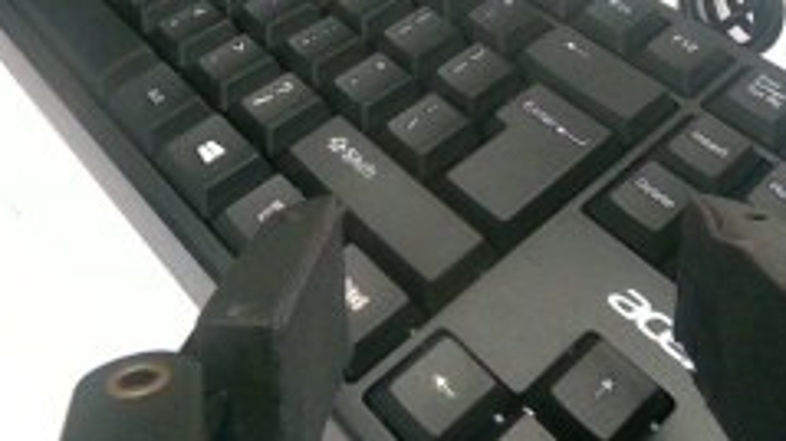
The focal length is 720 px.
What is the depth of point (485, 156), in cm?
14.8
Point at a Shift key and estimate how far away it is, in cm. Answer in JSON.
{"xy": [412, 235], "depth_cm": 13.8}
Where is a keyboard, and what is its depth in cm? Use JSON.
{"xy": [304, 31], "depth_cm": 17.3}
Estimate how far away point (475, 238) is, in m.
0.137
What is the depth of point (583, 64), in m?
0.163
